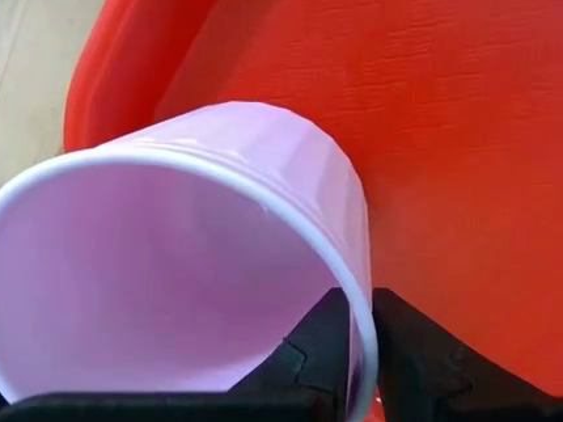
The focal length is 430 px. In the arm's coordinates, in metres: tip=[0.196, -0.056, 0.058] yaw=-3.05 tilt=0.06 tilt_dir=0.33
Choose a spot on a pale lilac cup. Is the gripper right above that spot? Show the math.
Pale lilac cup: pixel (165, 260)
Spot straight below the gripper: (364, 310)
Gap right in the picture ~ -0.070 m
Gap up in the picture ~ -0.005 m (measured in the arm's xy plane; from this camera angle, the point appears above the landing spot)
Picture right, in the arm's axes = (cos(yaw), sin(yaw)) = (cos(-3.05), sin(-3.05)) = (-0.996, -0.091)
Picture up, in the arm's axes = (-sin(yaw), cos(yaw)) = (0.091, -0.996)
Move = gap right * picture right + gap up * picture up = -0.070 * (-0.996, -0.091) + (-0.005) * (0.091, -0.996) = (0.069, 0.011) m
Goal = tip + move = (0.196, -0.056) + (0.069, 0.011) = (0.265, -0.045) m
Length of the move = sqrt(0.069**2 + 0.011**2) = 0.070 m
Lined up (within 0.02 m)? 0.070 >= 0.02, so no
